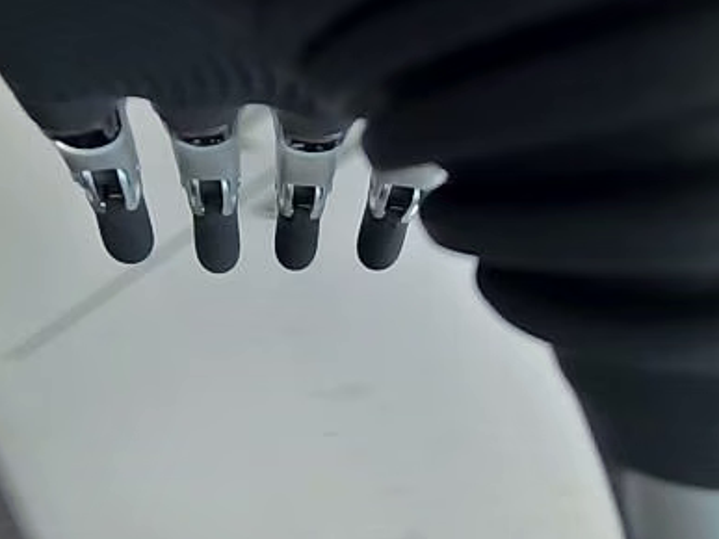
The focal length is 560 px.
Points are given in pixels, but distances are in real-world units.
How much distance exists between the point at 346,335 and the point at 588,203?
1.713 feet

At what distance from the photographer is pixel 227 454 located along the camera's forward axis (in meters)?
0.57

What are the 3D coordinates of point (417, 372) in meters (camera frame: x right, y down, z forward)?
(0.055, 0.100, 0.546)

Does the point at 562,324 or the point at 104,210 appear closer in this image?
the point at 562,324

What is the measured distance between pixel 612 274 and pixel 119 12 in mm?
74

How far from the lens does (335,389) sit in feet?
1.85

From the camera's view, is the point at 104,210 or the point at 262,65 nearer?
the point at 262,65

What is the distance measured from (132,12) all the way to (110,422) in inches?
24.86

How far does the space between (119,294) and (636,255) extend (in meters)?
0.64

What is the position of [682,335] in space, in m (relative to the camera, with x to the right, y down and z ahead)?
(0.040, 0.008, 0.073)

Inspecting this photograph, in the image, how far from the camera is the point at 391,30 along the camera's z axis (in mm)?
63

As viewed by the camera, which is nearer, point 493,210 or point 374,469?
point 493,210

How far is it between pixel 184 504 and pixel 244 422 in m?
0.11

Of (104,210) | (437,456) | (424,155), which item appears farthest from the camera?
(437,456)

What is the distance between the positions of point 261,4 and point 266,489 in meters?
0.55

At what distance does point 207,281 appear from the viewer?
0.61m

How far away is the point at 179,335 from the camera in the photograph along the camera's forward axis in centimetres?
60.7

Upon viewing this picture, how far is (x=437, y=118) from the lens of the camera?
6.8 cm

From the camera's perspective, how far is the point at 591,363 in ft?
0.28

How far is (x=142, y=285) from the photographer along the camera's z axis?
621mm

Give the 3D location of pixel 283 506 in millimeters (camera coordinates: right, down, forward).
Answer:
(-76, 233, 545)

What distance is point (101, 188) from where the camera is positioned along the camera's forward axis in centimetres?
14.5

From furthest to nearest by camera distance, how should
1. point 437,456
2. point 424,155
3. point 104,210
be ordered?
point 437,456
point 104,210
point 424,155
